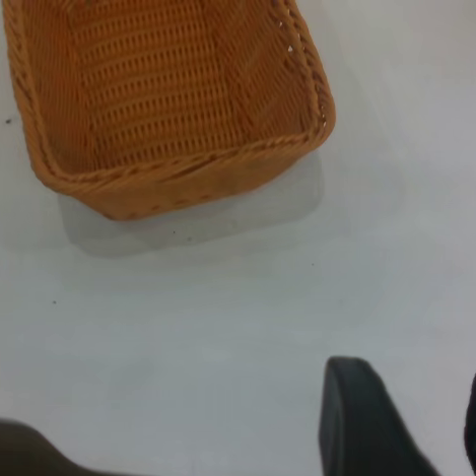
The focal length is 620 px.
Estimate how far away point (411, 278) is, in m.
0.447
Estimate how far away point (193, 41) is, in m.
0.536
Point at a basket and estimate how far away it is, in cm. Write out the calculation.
Location: (186, 177)
Endpoints: (18, 110), (334, 110)
Span in the image = 334 - 18 = 316 px
Real span ~ 20.6 cm
Depth = focal length * real span / span in the image = 620 * 20.6 / 316 = 40.4 cm
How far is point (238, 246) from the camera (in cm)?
46.5
